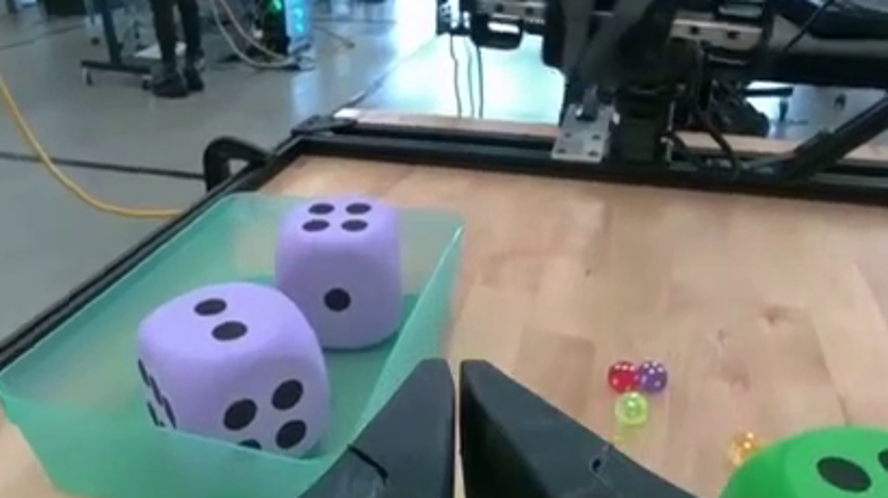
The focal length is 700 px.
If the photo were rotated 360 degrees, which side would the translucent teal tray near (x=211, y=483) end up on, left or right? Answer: Left
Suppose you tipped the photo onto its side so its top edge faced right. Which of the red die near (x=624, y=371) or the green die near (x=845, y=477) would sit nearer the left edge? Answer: The green die
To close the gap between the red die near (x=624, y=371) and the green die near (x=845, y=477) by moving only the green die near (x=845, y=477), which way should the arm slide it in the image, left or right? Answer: Left
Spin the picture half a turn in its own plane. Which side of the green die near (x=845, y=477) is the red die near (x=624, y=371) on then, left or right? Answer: Right
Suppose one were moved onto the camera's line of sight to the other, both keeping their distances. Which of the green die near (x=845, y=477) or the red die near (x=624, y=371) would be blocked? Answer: The red die
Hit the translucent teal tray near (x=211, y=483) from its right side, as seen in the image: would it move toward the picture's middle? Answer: No
